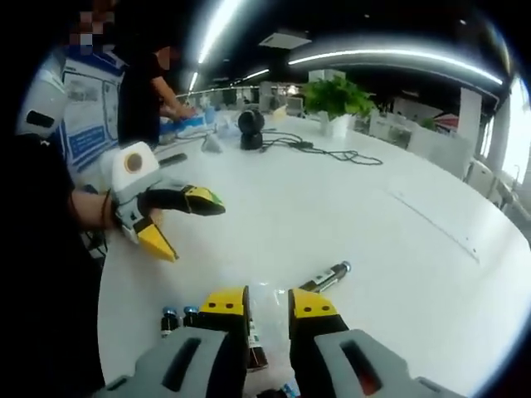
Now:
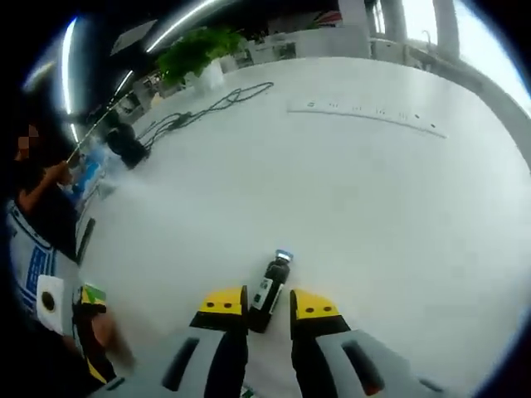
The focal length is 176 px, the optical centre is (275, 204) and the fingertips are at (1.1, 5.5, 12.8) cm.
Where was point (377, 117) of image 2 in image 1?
[442, 229]
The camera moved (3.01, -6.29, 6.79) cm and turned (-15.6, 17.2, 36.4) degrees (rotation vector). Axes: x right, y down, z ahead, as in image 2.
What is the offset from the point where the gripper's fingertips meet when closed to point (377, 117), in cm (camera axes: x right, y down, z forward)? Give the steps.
Match in image 1: (442, 229)
Lens distortion: too large to triangulate
Estimated depth ~ 22.0 cm
Right of the camera ~ 16.2 cm
Down from the camera ~ -13.8 cm
From the fingertips = (right, down, depth) - fingertips = (16.2, -13.8, 22.0) - (1.1, 5.5, 12.8) = (15.1, -19.3, 9.2) cm
Would closing now pinch that exact spot? no
